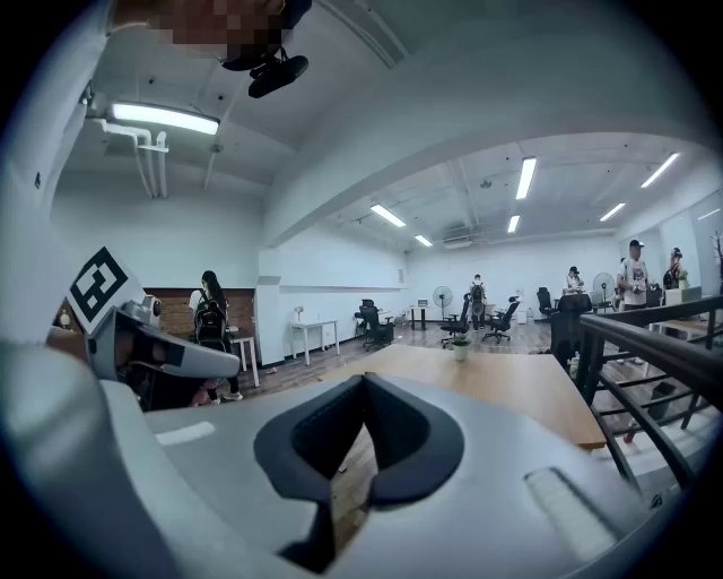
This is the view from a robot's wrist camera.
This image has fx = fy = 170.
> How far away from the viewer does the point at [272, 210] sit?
7.7 ft or so.
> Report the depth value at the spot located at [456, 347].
Maybe 3.0 ft.
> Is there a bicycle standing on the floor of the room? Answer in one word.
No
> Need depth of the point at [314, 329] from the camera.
Somewhere near 11.4 ft.
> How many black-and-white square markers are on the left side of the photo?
Just one marker.
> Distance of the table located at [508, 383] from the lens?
Depth: 1.8 ft.
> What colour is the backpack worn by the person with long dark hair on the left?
The backpack is black.
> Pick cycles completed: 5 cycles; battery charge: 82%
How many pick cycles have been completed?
So far, 5 pick cycles have been completed.
